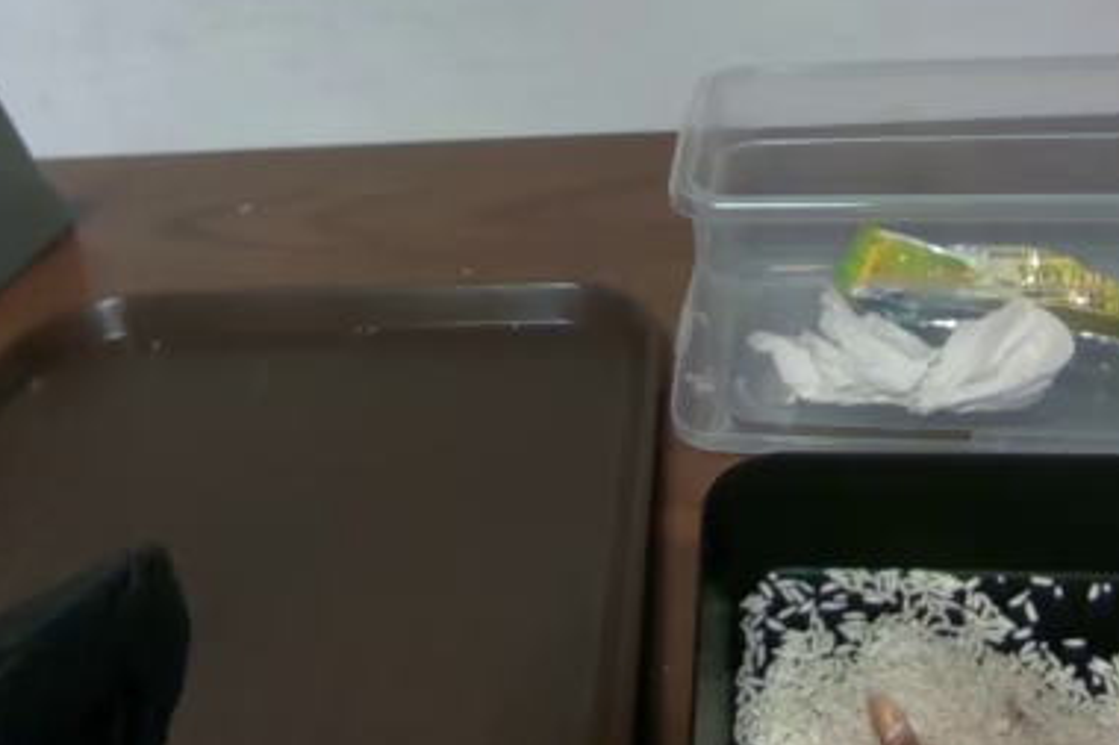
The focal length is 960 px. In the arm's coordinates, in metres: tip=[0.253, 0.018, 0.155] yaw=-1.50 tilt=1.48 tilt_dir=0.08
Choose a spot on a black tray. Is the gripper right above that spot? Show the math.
Black tray: pixel (372, 452)
Going straight down, the gripper lands: below the picture
Gap right in the picture ≈ -0.120 m
Gap up in the picture ≈ 0.222 m
Picture right, in the arm's axes = (cos(yaw), sin(yaw)) = (cos(-1.50), sin(-1.50)) = (0.071, -0.997)
Picture up, in the arm's axes = (-sin(yaw), cos(yaw)) = (0.997, 0.071)
Move = gap right * picture right + gap up * picture up = -0.120 * (0.071, -0.997) + 0.222 * (0.997, 0.071) = (0.213, 0.135) m
Target = tip + move = (0.253, 0.018) + (0.213, 0.135) = (0.466, 0.153) m
Length of the move = sqrt(0.213^2 + 0.135^2) = 0.252 m
Lined up (within 0.02 m)? 0.252 >= 0.02, so no
